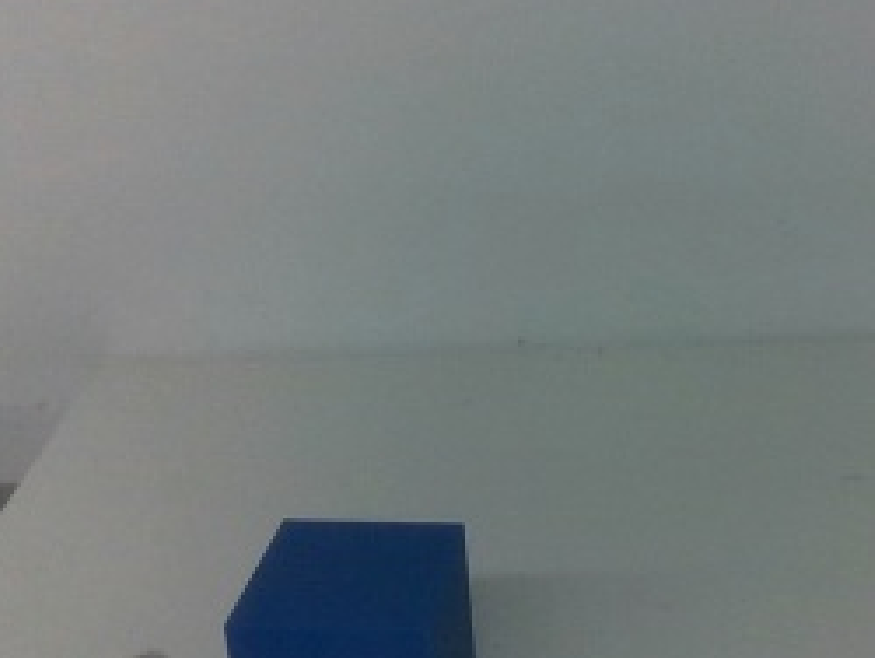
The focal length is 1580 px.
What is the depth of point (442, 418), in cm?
59.5
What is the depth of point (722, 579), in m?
0.490
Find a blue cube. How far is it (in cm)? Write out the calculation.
Position in the image: (351, 649)
Edges: (229, 656), (474, 656)
Apparent span = 474 − 229 = 245 px
True span ≈ 6.5 cm
Distance = focal length × true span ÷ apparent span = 1580 × 6.5 ÷ 245 = 41.9 cm
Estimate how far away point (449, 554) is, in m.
0.411
